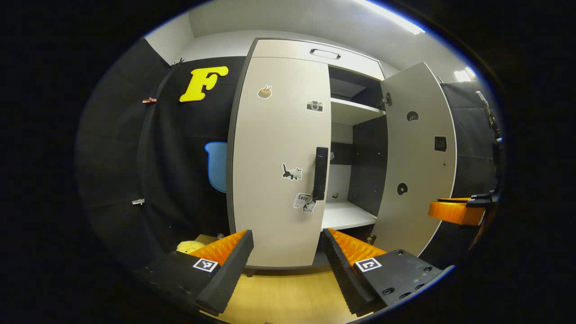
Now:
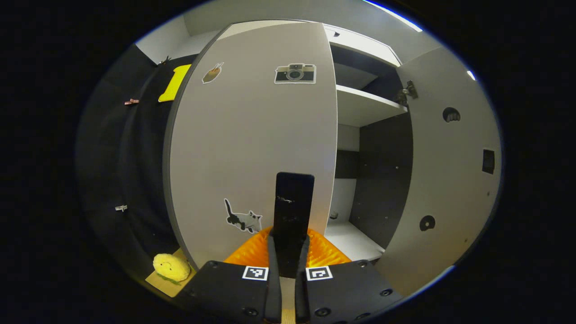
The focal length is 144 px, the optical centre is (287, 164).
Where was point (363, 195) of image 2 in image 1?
[357, 176]
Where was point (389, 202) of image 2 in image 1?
[375, 178]
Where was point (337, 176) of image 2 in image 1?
[337, 163]
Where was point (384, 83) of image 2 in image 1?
[370, 93]
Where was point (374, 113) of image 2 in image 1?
[362, 116]
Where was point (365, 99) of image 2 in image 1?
[355, 108]
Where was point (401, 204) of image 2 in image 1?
[382, 178]
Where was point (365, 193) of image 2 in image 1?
[358, 175]
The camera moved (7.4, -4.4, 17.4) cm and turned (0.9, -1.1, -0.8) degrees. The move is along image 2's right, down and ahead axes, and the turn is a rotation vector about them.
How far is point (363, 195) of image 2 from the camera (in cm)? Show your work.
Same point in image 1: (357, 176)
Lens distortion: too large to triangulate
Depth ≈ 45.8 cm
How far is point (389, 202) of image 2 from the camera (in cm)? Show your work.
Same point in image 1: (375, 178)
Lens distortion: too large to triangulate
Depth ≈ 31.7 cm
